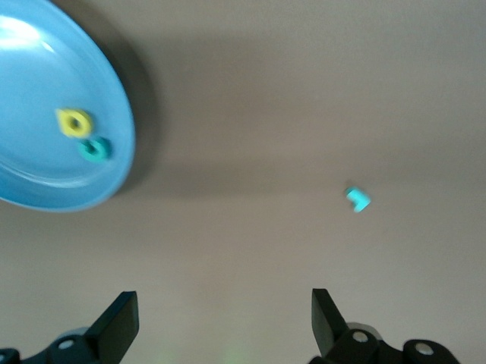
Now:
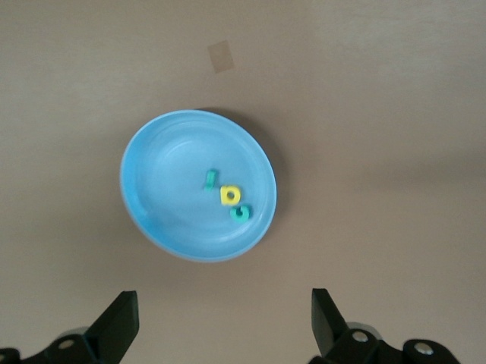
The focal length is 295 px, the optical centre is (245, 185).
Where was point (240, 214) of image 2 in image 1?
[92, 150]
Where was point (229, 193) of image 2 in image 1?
[73, 121]
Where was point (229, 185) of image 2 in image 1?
[72, 109]
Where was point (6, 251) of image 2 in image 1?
out of view
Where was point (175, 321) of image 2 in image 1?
[38, 279]
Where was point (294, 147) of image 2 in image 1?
[160, 59]
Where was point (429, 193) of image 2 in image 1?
[336, 139]
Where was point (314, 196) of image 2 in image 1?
[192, 133]
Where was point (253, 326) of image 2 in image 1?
[132, 285]
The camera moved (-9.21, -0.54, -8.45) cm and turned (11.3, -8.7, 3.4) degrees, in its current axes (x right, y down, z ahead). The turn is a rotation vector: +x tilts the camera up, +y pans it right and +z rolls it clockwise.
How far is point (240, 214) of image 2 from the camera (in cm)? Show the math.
Match in image 1: (92, 150)
Lens distortion: small
With the camera's turn undone = (92, 150) rotated by (-11.3, 8.7, -3.4) degrees = (145, 216)
Parallax in x = 145 - 240 = -95 px
Pixels from centre = 145 - 245 = -100 px
Depth = (focal length * move right - pixels from centre * move ahead) / parallax = (295 * (-9.21) - (-100) * (-8.45)) / (-95) = (-2716.95 - 845) / (-95) = -3561.95 / (-95) = 37.5 cm
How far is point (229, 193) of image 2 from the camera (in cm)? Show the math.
Match in image 1: (73, 121)
Lens distortion: small
With the camera's turn undone = (73, 121) rotated by (-11.3, 8.7, -3.4) degrees = (130, 191)
Parallax in x = 130 - 229 = -99 px
Pixels from centre = 130 - 245 = -115 px
Depth = (focal length * move right - pixels from centre * move ahead) / parallax = (295 * (-9.21) - (-115) * (-8.45)) / (-99) = (-2716.95 - 971.75) / (-99) = -3688.7 / (-99) = 37.3 cm
